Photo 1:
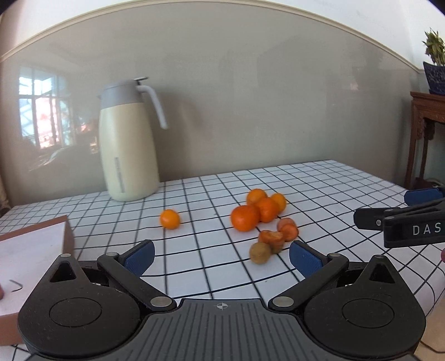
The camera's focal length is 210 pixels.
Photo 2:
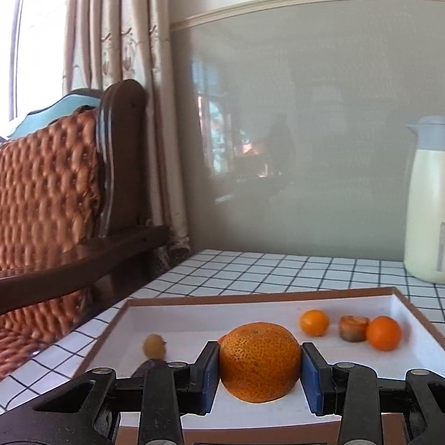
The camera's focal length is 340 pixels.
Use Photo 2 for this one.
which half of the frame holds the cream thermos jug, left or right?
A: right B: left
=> A
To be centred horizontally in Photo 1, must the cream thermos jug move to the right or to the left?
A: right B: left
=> A
